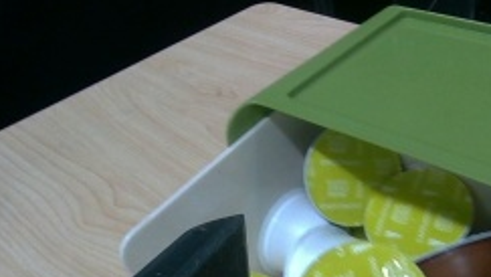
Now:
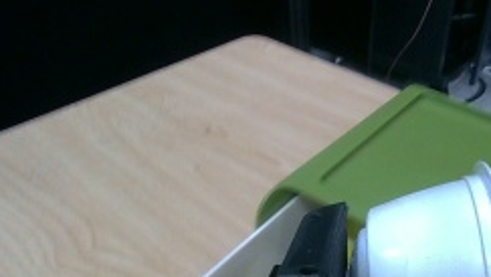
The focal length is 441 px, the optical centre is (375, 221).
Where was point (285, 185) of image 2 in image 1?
[253, 103]
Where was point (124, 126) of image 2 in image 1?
[142, 97]
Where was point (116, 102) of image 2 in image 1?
[135, 76]
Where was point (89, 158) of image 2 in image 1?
[111, 128]
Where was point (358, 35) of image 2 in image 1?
[383, 1]
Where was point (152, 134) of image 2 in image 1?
[168, 102]
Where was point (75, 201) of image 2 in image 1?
[99, 166]
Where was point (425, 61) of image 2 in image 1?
hidden
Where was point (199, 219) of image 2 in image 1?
hidden
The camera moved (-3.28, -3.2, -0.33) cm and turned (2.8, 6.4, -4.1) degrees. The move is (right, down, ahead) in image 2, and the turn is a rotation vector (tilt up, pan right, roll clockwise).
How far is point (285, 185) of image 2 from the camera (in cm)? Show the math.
Same point in image 1: (253, 103)
Lens distortion: small
Without the rotation = (253, 103) rotated by (-2.8, -6.4, 4.1) degrees = (208, 112)
Shift in x = 208 - 285 = -77 px
Pixels from centre = 208 - 375 = -167 px
Depth = (focal length * move right - pixels from centre * move ahead) / shift = (441 * (-3.28) - (-167) * (-0.33)) / (-77) = (-1446.48 - 55.11) / (-77) = -1501.59 / (-77) = 19.5 cm
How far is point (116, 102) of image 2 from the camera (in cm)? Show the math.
Same point in image 1: (135, 76)
Lens distortion: small
Without the rotation = (135, 76) rotated by (-2.8, -6.4, 4.1) degrees = (83, 71)
Shift in x = 83 - 116 = -33 px
Pixels from centre = 83 - 375 = -292 px
Depth = (focal length * move right - pixels from centre * move ahead) / shift = (441 * (-3.28) - (-292) * (-0.33)) / (-33) = (-1446.48 - 96.36) / (-33) = -1542.84 / (-33) = 46.8 cm
